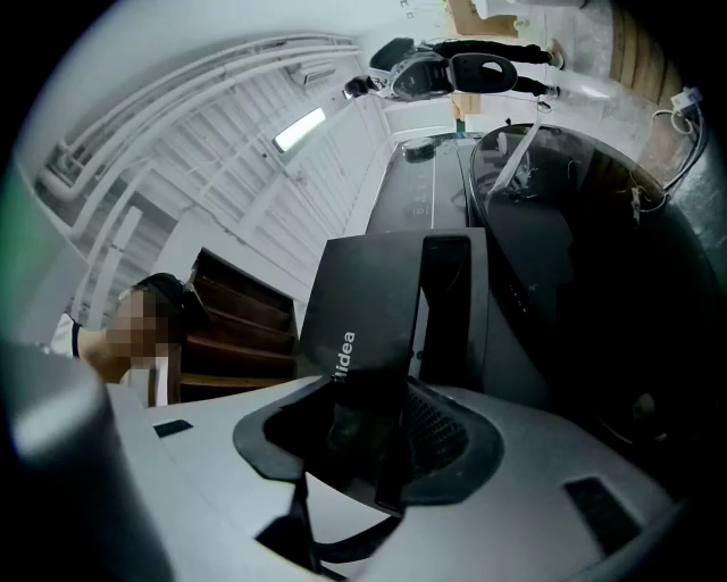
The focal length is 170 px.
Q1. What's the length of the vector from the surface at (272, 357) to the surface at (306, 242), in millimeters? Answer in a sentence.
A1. The direct distance between the surface at (272, 357) and the surface at (306, 242) works out to 1715 mm.

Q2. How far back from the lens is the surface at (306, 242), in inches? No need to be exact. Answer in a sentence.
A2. The distance from the camera to the surface at (306, 242) is 98 in.

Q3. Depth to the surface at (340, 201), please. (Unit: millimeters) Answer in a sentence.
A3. From the lens, the surface at (340, 201) is about 3195 mm away.

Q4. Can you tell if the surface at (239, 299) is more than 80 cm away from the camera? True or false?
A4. True

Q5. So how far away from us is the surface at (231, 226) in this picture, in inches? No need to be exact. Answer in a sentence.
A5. The distance from the camera to the surface at (231, 226) is 50 in.

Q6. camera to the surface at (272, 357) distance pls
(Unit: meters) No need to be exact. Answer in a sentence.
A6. Relative to the camera, the surface at (272, 357) sits at a depth of 1.49 m.

